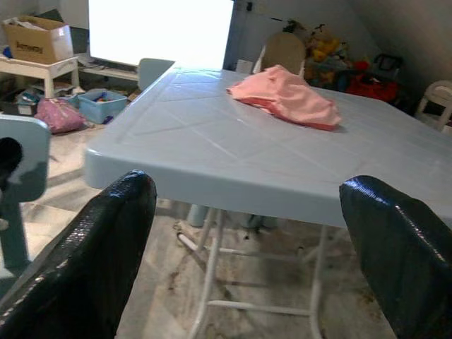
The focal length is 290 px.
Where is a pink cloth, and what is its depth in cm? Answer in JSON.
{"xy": [277, 91], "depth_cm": 56.1}
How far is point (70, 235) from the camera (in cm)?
6.1
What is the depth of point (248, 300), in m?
1.046
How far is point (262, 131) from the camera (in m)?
0.454
